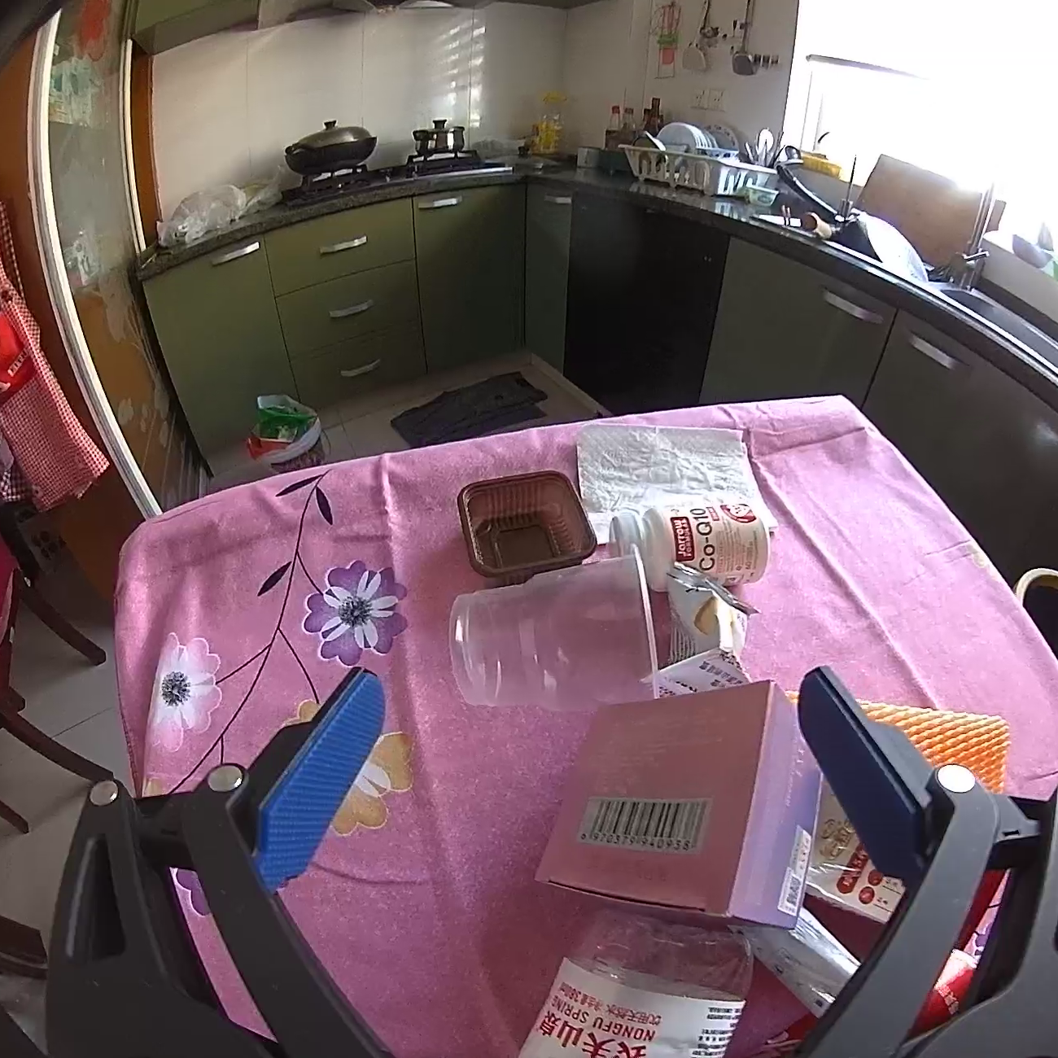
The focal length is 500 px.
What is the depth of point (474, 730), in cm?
21.7
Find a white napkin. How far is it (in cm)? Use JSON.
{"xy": [628, 468], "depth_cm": 33.4}
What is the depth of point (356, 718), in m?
0.093
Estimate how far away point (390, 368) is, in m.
1.532
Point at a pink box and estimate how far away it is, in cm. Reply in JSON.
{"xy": [687, 806], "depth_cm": 13.0}
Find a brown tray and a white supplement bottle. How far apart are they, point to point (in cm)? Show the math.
Brown tray: pixel (524, 523), depth ≈ 30.7 cm
White supplement bottle: pixel (714, 538), depth ≈ 25.4 cm
Difference across the image ≈ 10.5 cm
Depth difference = 30.7 − 25.4 = 5.3 cm
Distance = √(difference across the image² + depth difference²) = √(10.5² + 5.3²) = 11.8 cm
